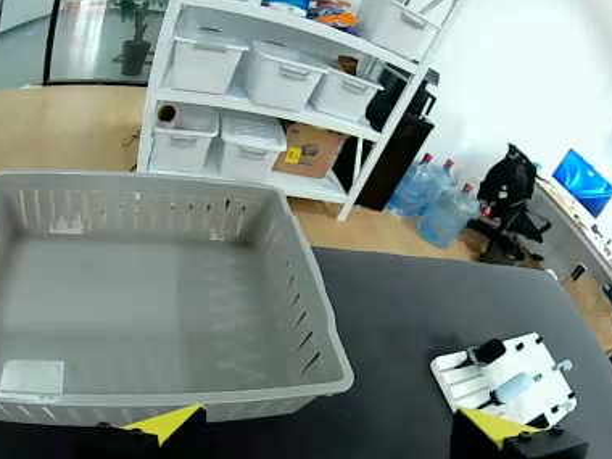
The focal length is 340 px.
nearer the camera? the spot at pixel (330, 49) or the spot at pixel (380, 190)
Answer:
The spot at pixel (330, 49).
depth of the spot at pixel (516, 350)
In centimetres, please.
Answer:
~43 centimetres.
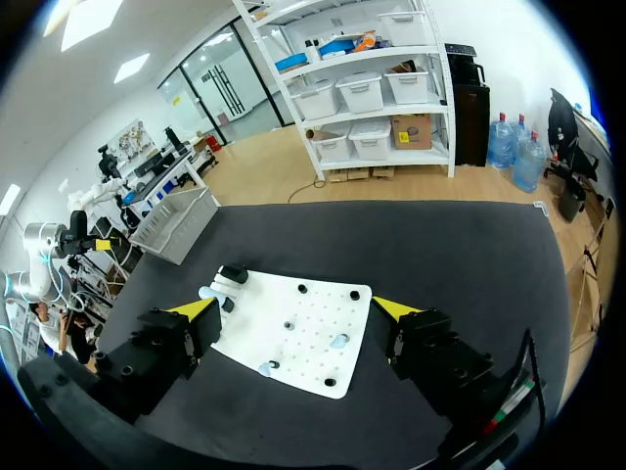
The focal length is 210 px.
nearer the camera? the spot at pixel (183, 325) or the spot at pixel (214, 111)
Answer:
The spot at pixel (183, 325).
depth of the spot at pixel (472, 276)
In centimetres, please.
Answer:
~21 centimetres.
